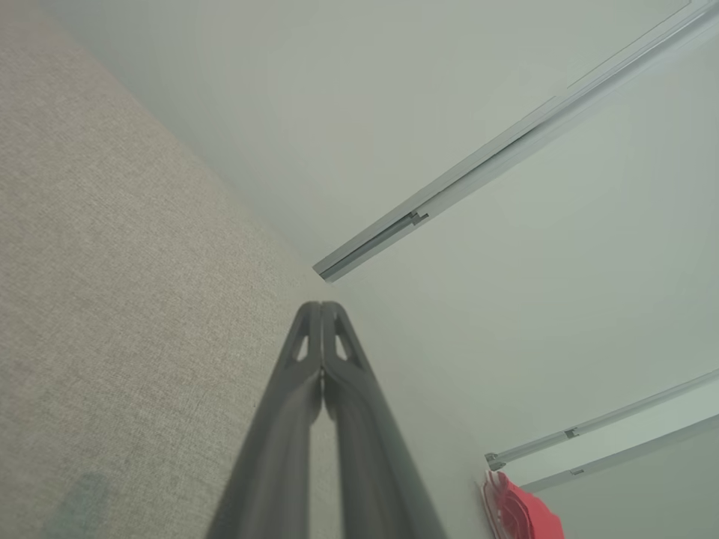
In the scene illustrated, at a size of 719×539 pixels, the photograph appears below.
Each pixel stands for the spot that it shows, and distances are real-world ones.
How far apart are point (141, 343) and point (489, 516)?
1.728 ft

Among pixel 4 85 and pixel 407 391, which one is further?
pixel 407 391

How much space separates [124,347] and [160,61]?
1.732ft

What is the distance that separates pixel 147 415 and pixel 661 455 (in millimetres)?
1431

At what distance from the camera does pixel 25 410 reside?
139 millimetres

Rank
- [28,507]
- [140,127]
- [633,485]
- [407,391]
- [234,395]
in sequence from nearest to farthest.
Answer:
[28,507]
[234,395]
[140,127]
[407,391]
[633,485]

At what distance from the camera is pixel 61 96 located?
249 millimetres

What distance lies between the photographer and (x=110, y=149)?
264mm

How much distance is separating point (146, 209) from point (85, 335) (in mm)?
115

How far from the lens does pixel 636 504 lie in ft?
3.557

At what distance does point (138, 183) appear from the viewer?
26.8 cm

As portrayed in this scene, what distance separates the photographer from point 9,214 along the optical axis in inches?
6.70

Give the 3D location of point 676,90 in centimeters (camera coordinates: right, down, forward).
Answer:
(48.5, -27.3, 58.3)

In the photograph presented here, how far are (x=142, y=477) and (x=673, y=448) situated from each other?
1.440 m

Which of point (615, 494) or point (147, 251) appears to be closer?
point (147, 251)

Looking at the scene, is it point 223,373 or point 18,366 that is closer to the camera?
point 18,366

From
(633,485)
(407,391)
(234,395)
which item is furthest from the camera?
(633,485)

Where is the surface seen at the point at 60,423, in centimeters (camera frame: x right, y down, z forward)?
(-12.8, 6.7, 14.8)

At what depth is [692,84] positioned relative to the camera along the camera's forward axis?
1.893 ft

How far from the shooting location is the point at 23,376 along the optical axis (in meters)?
0.144

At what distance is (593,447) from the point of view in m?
1.185

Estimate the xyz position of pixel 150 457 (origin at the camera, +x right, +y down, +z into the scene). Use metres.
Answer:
(-0.100, 0.090, 0.171)

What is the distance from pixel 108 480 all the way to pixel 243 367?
0.105 meters
